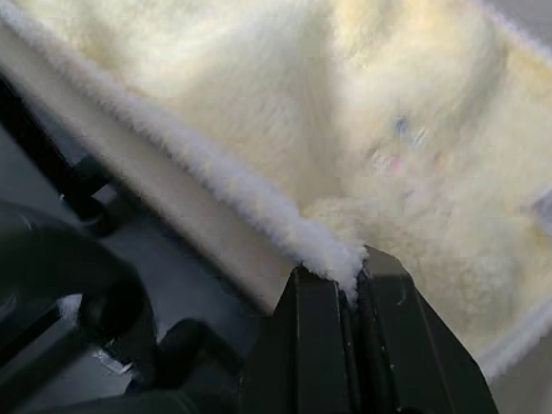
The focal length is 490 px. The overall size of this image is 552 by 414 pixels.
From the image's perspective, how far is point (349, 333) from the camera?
71 millimetres

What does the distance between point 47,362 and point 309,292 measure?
3.149 ft

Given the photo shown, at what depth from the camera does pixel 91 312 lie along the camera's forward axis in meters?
0.63

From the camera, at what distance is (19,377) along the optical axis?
88.8 cm

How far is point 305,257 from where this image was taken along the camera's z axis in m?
0.08

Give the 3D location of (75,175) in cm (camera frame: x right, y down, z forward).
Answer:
(-36.0, -5.7, 89.7)

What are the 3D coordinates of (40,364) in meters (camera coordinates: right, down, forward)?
(-0.431, 0.289, 0.893)

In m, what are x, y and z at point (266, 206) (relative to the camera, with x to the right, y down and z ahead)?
(-0.002, 0.000, 0.090)

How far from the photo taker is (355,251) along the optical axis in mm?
83

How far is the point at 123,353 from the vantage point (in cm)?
70.6

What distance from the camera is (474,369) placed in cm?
6.4

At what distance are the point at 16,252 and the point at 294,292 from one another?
1.678 feet

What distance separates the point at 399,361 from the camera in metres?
0.06

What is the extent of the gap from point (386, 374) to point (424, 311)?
13 mm

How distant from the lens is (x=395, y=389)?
2.36 inches

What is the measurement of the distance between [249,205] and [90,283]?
53.7 cm
